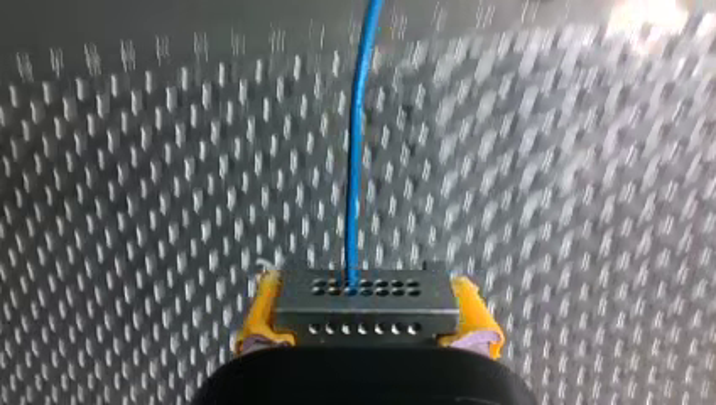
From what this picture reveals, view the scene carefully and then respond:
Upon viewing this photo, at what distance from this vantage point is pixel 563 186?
0.261 meters

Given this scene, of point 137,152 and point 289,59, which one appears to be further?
point 137,152

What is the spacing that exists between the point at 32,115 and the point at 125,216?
2.85 inches

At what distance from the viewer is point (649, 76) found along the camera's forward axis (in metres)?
0.237

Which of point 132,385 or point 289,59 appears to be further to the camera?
point 132,385

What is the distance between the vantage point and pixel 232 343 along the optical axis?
0.323m

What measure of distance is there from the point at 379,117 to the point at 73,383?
11.11 inches

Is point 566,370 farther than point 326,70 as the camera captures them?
Yes

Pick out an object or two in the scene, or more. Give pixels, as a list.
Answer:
- dark grey connector (367,292)
- blue cable (358,127)

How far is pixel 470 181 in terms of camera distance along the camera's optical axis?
266 mm

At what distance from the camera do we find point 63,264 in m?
0.314

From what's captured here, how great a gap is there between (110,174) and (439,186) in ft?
0.604

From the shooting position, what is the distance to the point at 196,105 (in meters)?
0.267

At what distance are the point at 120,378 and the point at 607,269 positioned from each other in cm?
31.4

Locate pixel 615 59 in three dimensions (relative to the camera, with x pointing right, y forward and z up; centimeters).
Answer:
(11.8, 23.6, 7.3)

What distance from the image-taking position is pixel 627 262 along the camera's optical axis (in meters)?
0.273

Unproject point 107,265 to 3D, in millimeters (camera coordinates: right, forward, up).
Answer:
(-154, 312, -30)

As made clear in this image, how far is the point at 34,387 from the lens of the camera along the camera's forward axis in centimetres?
35.8
